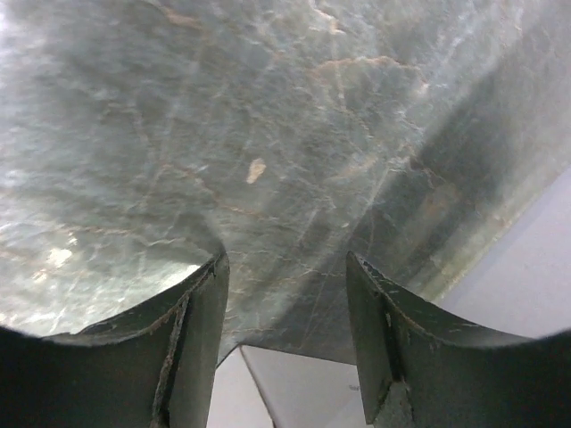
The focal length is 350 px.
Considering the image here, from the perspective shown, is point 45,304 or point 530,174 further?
point 530,174

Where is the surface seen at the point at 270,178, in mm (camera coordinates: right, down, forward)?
(-8, -15, 140)

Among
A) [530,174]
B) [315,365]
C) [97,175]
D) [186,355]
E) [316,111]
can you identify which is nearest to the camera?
[186,355]

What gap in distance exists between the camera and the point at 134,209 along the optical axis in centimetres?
11.9

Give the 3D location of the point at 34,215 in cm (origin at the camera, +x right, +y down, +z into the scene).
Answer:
(-7.7, 0.0, 10.4)

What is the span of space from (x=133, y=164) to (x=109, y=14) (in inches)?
1.65

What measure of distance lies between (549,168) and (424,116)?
17.0cm

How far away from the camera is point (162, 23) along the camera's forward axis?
0.309ft

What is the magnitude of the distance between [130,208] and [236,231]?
0.143 ft

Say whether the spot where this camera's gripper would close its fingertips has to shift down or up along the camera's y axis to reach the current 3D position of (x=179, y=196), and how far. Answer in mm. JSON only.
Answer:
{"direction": "up", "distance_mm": 25}

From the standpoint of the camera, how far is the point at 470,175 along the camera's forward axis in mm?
214

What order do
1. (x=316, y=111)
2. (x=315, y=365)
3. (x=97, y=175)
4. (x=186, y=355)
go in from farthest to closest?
1. (x=315, y=365)
2. (x=316, y=111)
3. (x=97, y=175)
4. (x=186, y=355)

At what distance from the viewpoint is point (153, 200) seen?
0.120 metres

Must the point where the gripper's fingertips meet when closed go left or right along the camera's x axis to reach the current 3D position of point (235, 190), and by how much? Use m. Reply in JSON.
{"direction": "left", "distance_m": 0.020}

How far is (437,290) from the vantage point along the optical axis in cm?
28.5

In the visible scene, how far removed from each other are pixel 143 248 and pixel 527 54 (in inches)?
8.16

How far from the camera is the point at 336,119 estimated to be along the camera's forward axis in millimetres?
141

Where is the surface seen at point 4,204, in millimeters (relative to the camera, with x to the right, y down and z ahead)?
(-81, -3, 99)

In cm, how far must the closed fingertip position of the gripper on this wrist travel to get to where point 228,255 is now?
2.5

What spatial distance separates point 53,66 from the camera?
8.7 centimetres

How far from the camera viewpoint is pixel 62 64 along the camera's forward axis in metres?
0.088

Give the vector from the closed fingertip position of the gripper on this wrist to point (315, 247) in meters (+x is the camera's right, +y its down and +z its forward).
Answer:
(0.014, -0.002, 0.028)

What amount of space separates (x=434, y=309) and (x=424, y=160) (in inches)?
4.55

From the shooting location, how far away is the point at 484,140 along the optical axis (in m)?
0.201

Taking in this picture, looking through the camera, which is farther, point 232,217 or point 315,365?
point 315,365

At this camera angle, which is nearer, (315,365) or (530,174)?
(315,365)

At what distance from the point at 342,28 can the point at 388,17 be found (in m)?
0.021
